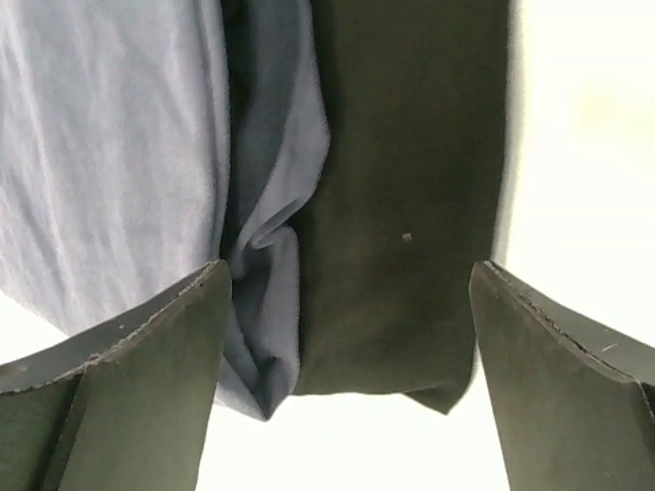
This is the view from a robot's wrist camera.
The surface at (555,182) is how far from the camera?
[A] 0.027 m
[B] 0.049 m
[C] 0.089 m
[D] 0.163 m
[D] 0.163 m
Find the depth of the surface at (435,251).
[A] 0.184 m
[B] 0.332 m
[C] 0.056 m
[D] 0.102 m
[A] 0.184 m
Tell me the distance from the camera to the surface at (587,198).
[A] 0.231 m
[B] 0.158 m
[B] 0.158 m
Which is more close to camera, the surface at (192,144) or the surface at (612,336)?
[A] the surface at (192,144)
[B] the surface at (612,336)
[B] the surface at (612,336)
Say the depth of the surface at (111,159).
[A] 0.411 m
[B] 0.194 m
[B] 0.194 m
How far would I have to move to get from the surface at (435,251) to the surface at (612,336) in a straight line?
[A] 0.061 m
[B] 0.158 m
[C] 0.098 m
[C] 0.098 m
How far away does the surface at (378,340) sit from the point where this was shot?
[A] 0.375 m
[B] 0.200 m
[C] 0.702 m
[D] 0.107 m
[B] 0.200 m
